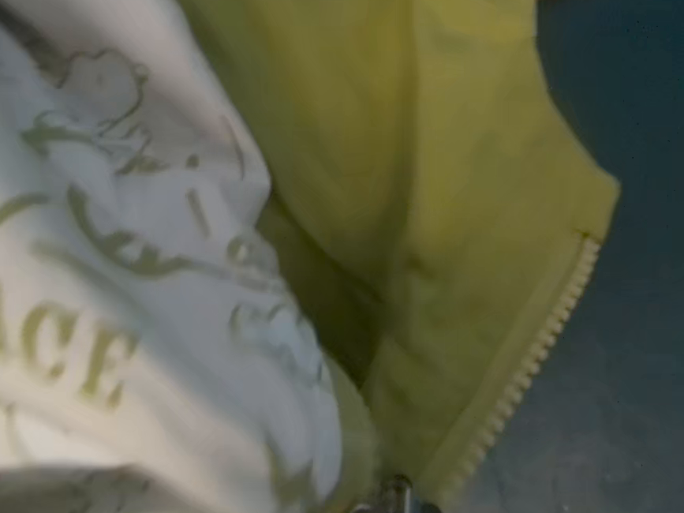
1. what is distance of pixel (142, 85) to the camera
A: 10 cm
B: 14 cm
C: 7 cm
B
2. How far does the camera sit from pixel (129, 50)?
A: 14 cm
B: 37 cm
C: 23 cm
A
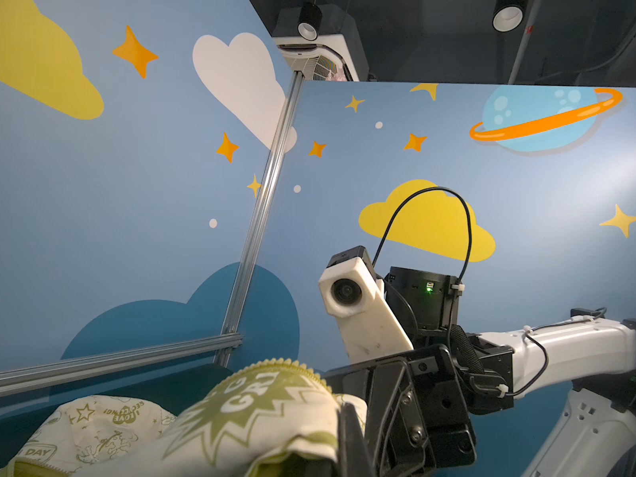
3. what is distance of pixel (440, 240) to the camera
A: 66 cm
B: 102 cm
A
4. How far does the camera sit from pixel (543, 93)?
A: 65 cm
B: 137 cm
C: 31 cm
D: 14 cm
A
